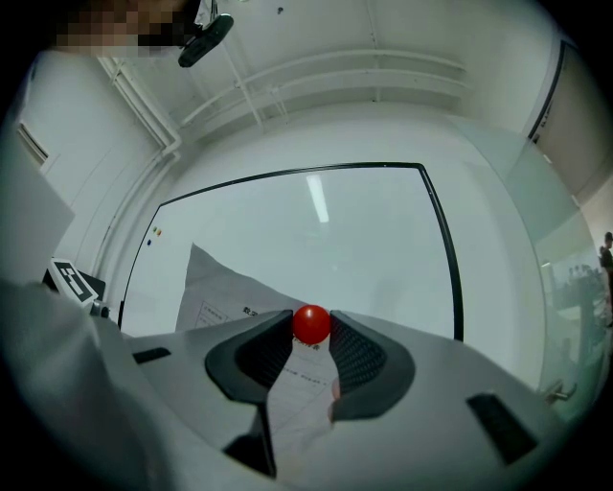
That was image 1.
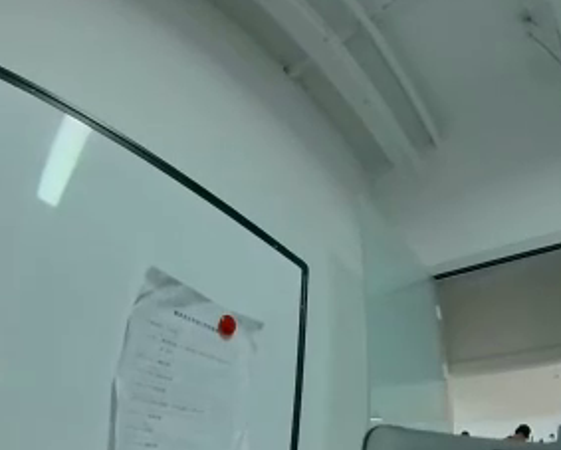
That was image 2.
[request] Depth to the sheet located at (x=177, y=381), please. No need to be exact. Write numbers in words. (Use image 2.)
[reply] three hundred seven millimetres
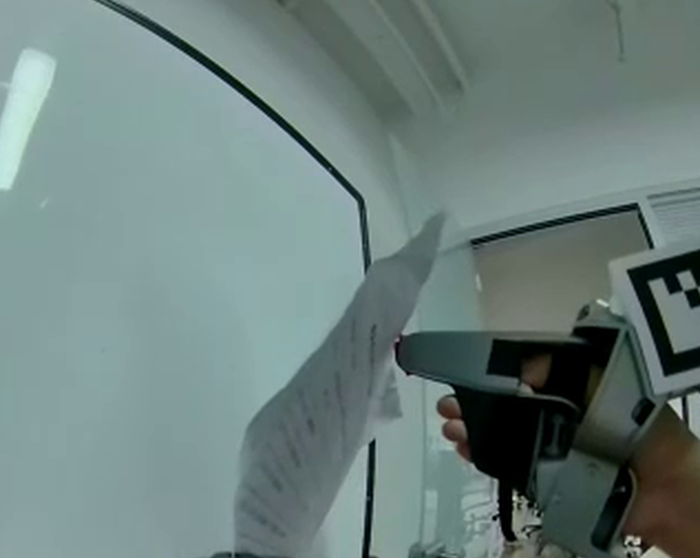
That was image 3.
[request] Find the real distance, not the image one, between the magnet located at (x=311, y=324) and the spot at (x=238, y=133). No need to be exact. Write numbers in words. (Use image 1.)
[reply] two thousand four hundred fifty-seven millimetres
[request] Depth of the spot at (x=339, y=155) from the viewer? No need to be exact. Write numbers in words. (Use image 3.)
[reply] one thousand five hundred twenty-eight millimetres
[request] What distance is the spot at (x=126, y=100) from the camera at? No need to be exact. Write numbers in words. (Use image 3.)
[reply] two hundred thirty-eight millimetres
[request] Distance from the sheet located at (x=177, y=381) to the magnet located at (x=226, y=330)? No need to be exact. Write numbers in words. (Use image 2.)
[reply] one hundred twelve millimetres
